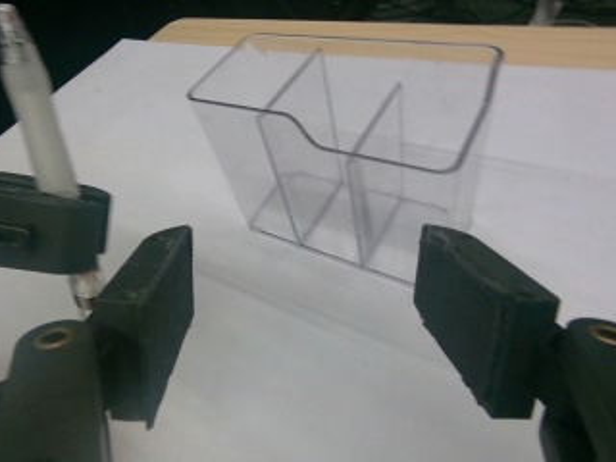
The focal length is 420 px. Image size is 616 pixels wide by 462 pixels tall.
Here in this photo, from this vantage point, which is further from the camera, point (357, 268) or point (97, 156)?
point (97, 156)

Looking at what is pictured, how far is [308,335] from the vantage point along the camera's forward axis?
21.7 centimetres

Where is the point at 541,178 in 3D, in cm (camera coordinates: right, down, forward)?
(13.4, -3.1, 25.4)

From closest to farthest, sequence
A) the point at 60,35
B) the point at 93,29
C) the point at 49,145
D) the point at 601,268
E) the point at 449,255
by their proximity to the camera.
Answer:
the point at 449,255 → the point at 49,145 → the point at 601,268 → the point at 60,35 → the point at 93,29

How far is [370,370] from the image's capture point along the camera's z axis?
0.658 ft

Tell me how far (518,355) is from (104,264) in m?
0.266

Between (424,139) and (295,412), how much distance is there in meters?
0.148

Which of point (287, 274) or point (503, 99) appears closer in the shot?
point (287, 274)

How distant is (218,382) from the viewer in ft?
0.687

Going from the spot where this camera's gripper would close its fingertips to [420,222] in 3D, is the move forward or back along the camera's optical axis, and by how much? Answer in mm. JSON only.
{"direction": "forward", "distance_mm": 69}

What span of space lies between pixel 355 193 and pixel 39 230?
12.4 centimetres

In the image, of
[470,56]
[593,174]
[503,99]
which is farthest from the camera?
[503,99]

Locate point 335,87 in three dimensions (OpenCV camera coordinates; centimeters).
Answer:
(1.4, -7.6, 22.3)

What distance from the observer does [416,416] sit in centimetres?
18.5

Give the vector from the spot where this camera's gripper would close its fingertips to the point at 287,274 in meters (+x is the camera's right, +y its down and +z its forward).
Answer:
(-0.010, 0.019, 0.131)

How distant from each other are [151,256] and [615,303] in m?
0.210

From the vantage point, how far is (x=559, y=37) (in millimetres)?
372

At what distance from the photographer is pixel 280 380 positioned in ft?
0.672

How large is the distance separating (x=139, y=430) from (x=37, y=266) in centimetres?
11.9

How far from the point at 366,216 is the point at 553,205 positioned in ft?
0.381

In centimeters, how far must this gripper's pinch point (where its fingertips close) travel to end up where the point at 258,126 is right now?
9.1

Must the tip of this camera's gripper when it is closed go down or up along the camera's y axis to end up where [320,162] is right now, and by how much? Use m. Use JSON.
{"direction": "up", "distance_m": 0.036}

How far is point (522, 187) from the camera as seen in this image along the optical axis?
0.829ft

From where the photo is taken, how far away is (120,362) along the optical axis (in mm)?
66

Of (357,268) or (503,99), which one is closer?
(357,268)

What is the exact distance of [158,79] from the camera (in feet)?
1.411

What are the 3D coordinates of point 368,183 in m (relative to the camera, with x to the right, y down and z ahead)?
(0.025, -0.020, 0.178)
